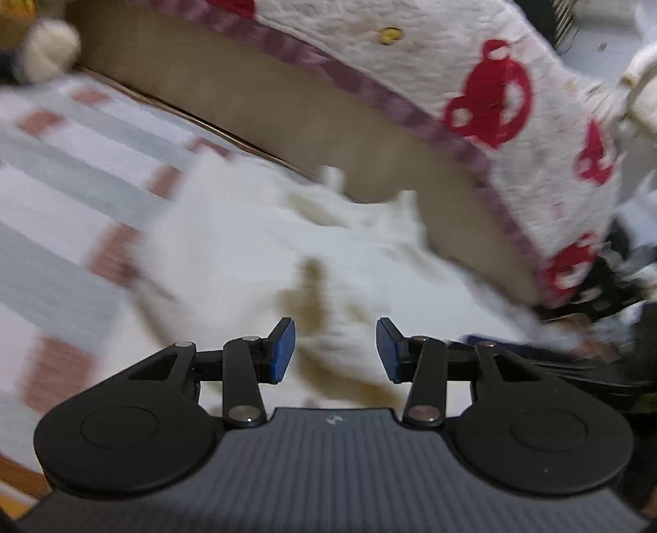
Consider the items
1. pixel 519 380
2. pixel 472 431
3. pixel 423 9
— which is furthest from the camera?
pixel 423 9

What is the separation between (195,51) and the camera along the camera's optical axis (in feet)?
1.329

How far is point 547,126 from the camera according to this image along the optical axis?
509 mm

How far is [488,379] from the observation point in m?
0.073

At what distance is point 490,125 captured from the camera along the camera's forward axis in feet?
1.576

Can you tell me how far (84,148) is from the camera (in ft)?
0.849

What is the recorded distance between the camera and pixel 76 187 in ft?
0.723

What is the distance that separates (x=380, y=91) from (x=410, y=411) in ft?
1.711

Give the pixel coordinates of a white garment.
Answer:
(263, 254)

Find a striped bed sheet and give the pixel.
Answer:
(61, 172)

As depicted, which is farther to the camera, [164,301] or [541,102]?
[541,102]

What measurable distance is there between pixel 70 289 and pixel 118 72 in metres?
0.494

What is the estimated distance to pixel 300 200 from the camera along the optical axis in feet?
1.318

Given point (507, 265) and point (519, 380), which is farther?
point (507, 265)

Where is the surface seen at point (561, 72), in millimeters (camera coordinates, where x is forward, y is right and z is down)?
(449, 523, -420)

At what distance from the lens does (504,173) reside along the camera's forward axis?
56.3 centimetres

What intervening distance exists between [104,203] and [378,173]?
0.470 metres

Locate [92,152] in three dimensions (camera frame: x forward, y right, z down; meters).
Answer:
(0.264, -0.281, -0.124)

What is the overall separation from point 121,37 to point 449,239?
818 mm
